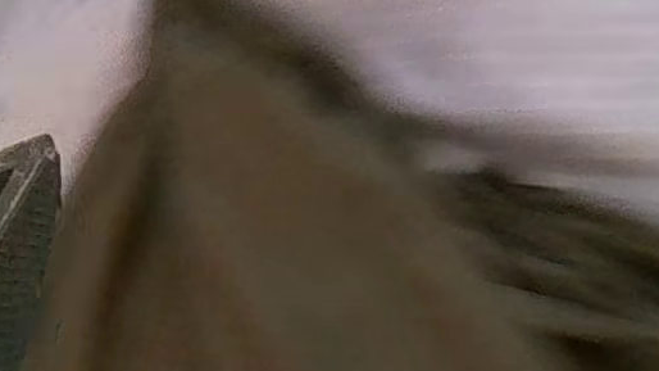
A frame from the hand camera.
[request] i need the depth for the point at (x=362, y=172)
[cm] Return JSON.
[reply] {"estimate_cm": 24.1}
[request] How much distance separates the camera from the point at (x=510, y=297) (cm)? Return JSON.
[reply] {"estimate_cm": 22.6}
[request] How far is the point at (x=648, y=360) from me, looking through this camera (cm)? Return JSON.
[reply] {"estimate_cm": 22.0}
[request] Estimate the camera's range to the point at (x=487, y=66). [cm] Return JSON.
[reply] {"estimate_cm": 24.6}
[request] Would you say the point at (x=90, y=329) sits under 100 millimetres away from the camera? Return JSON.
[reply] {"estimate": false}
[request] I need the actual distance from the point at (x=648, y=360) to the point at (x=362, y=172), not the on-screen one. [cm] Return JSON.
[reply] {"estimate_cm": 9.2}
